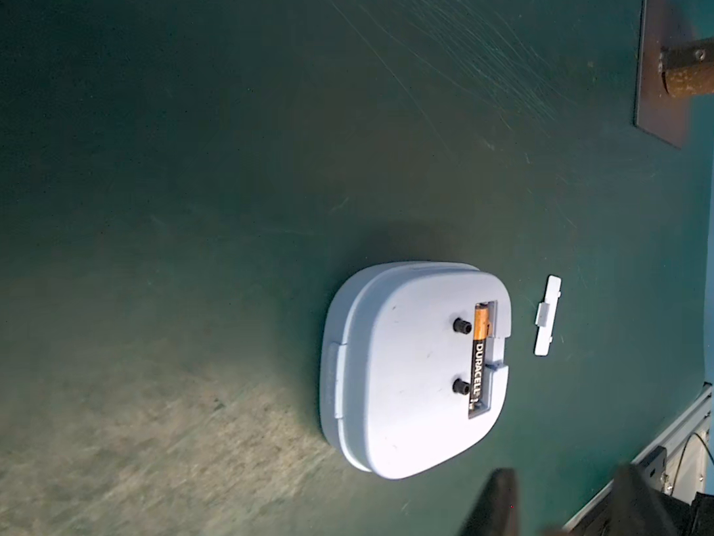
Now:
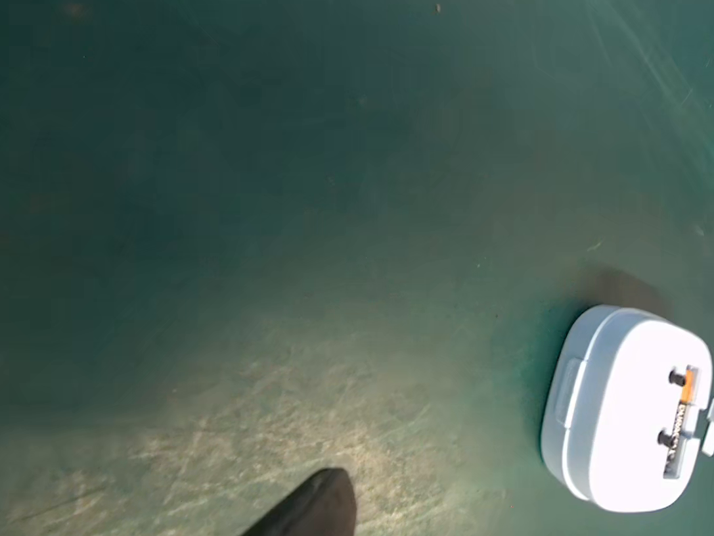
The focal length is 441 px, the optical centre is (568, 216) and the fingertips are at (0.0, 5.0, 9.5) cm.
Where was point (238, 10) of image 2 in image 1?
out of view
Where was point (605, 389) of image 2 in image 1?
[369, 370]
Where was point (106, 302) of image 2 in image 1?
out of view
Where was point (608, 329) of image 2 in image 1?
[365, 303]
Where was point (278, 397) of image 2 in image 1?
out of view
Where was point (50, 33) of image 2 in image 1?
out of view
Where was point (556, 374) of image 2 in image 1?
[321, 361]
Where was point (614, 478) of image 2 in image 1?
[405, 446]
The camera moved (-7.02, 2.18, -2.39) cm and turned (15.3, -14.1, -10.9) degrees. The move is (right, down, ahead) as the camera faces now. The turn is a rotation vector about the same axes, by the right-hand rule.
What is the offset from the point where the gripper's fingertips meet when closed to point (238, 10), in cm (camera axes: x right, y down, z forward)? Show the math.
In image 1: out of view, so can't triangulate
Depth by eye ≈ 14.1 cm
Right of the camera ≈ -10.6 cm
Down from the camera ≈ -6.2 cm
Offset = (right, down, depth) - fingertips = (-10.6, -6.2, 14.1) - (0.0, 5.0, 9.5) = (-10.6, -11.2, 4.6) cm
Between the fingers? no
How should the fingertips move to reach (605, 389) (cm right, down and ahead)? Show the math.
In image 1: (369, 370)
Lens distortion: small
Corrected for the turn = (369, 370) rotated by (-15.3, 14.1, 10.9) degrees = (436, 463)
Parallax in x = 436 - 605 = -169 px
Pixels from centre = 436 - 568 = -132 px
Depth = (focal length * move right - pixels from centre * move ahead) / parallax = (441 * (-7.02) - (-132) * (-2.39)) / (-169) = (-3095.82 - 315.48) / (-169) = -3411.3 / (-169) = 20.2 cm
Right of the camera ≈ 1.7 cm
Down from the camera ≈ 7.3 cm
Offset = (right, down, depth) - fingertips = (1.7, 7.3, 20.2) - (0.0, 5.0, 9.5) = (1.7, 2.3, 10.7) cm
Between the fingers? no
